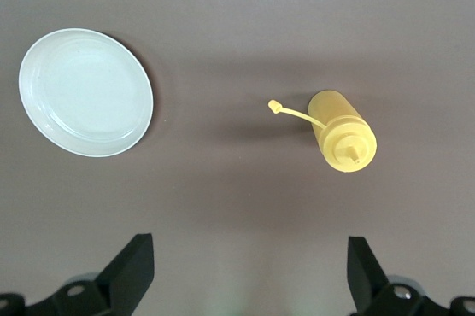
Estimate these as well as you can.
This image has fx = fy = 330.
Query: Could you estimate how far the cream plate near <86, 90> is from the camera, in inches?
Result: 20.1 in
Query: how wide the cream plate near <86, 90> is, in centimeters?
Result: 20.0 cm
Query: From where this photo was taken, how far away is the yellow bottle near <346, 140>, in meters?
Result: 0.365 m
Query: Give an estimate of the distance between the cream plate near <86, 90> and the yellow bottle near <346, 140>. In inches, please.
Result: 16.0 in
